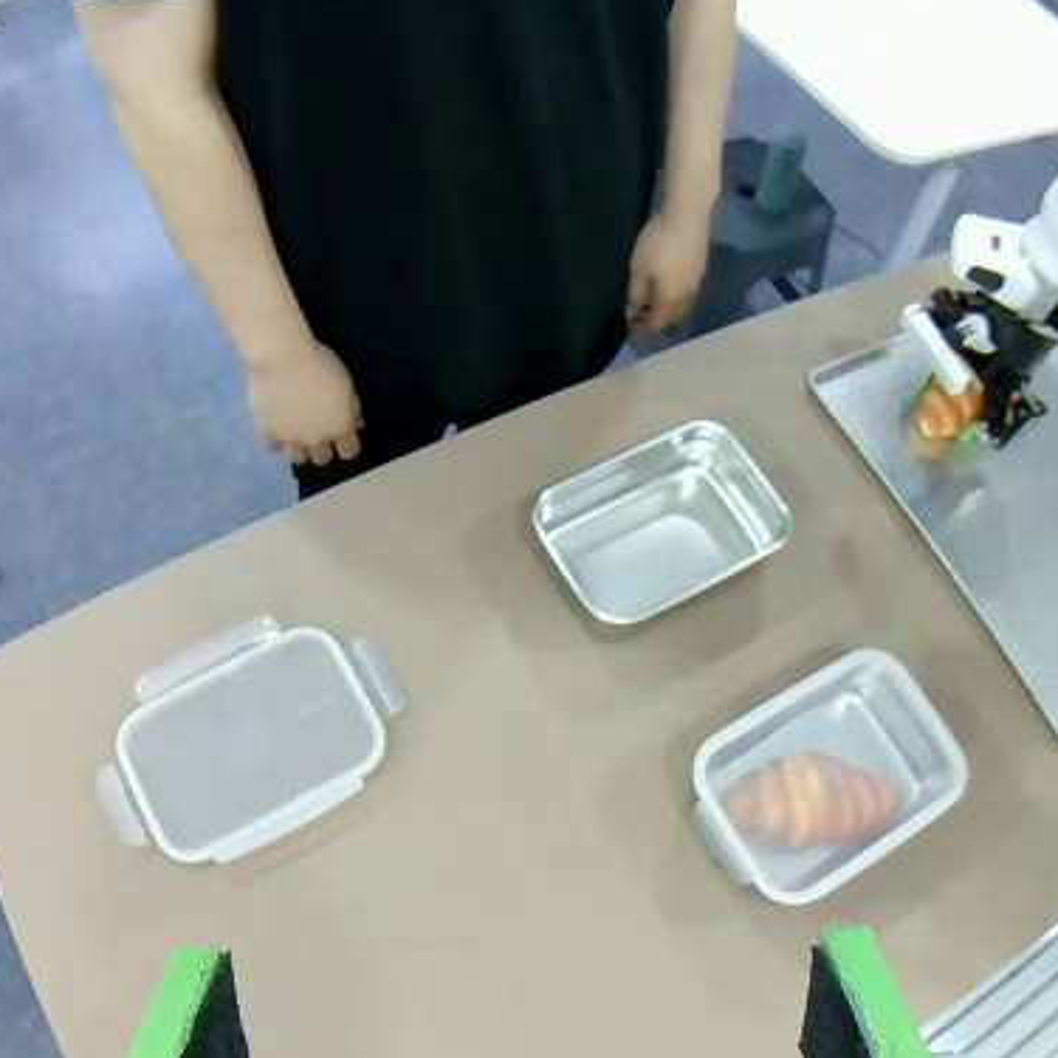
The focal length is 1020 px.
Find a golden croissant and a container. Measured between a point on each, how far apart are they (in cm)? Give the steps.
Golden croissant: pixel (802, 799), depth: about 71.8 cm
Container: pixel (859, 709), depth: about 77.3 cm
Gap across the image: about 8.8 cm
Depth gap = 77.3 - 71.8 = 5.5 cm
Straight-line distance = sqrt(gap across the image^2 + depth gap^2) = sqrt(8.8^2 + 5.5^2) = 10.4 cm
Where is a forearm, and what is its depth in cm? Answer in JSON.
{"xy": [709, 71], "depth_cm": 73.5}
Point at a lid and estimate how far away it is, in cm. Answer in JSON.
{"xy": [258, 729], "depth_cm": 74.4}
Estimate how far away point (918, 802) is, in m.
0.741
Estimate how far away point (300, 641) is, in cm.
76.8
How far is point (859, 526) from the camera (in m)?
0.840
